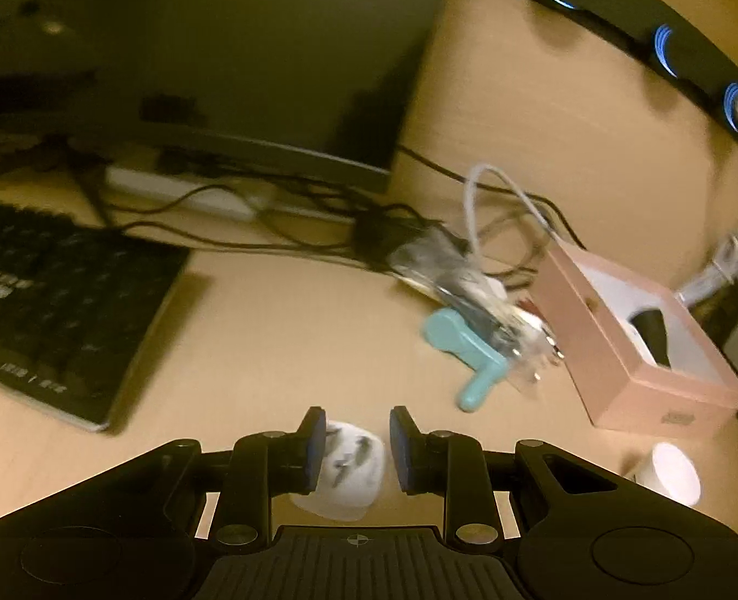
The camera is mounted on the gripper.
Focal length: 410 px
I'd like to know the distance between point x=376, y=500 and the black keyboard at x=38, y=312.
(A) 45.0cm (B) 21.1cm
(B)
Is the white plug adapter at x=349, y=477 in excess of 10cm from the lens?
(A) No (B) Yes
(B)
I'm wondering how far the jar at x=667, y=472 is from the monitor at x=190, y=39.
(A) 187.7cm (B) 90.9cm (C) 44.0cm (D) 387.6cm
(C)
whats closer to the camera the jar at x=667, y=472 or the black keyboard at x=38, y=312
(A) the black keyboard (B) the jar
(A)
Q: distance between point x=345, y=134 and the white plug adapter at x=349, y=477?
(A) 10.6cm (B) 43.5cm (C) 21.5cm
(C)
